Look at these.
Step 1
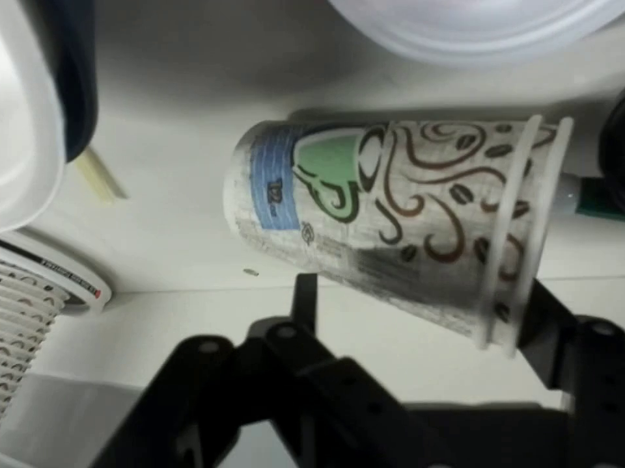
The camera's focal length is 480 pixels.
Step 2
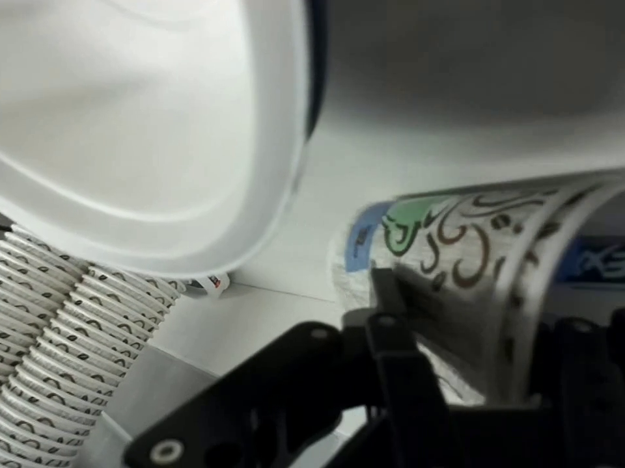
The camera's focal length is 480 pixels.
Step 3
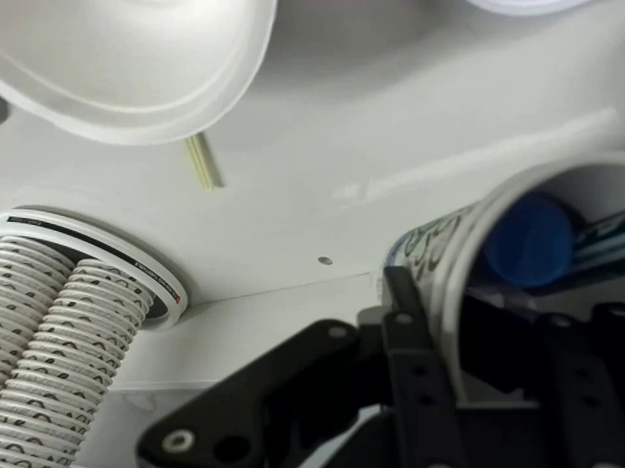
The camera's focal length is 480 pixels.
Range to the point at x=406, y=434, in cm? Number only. 7.7
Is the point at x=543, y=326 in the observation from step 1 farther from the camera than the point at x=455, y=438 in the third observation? Yes.
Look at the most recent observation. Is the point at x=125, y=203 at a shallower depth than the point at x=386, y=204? No.
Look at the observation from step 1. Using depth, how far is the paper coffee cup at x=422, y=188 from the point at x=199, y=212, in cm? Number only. 23.1
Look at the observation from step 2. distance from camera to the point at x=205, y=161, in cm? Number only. 11.4
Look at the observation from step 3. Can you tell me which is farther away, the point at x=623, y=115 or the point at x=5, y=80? point at x=623, y=115
